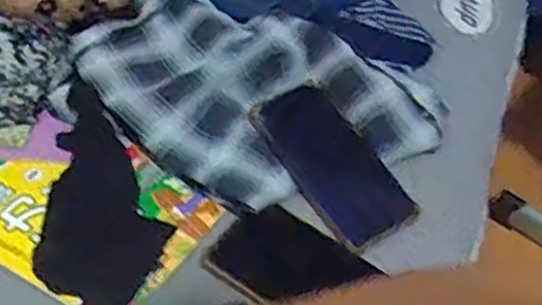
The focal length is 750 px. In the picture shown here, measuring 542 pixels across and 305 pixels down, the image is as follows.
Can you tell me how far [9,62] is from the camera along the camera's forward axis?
659 millimetres

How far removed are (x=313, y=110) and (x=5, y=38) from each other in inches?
11.00

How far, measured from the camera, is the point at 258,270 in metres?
0.551

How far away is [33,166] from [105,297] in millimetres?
143

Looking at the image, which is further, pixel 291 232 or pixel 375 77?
pixel 375 77

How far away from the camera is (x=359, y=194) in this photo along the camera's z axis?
0.603 m

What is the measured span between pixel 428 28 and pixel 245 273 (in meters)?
0.370

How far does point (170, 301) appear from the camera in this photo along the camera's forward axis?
0.529m

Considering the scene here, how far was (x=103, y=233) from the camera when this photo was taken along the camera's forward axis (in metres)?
0.576

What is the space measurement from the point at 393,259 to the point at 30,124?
329 mm

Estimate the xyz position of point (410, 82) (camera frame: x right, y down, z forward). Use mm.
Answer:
(126, -63, 678)

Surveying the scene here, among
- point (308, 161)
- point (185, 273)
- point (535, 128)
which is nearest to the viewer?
point (185, 273)

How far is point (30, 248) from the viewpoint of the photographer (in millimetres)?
557

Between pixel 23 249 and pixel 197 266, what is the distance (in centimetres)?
13.3

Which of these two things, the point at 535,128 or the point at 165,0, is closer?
the point at 165,0

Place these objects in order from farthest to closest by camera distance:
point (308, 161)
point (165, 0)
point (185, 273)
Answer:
point (165, 0) → point (308, 161) → point (185, 273)

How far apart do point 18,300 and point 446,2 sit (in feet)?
1.739

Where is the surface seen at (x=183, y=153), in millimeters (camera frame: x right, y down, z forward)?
(-70, 0, 596)

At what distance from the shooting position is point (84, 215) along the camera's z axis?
582 millimetres

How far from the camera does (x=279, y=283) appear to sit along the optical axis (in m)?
0.548

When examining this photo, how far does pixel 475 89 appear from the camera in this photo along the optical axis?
750mm

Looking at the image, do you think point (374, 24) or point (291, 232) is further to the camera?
point (374, 24)

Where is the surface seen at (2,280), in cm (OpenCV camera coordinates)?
(-19.5, 9.3, 53.5)
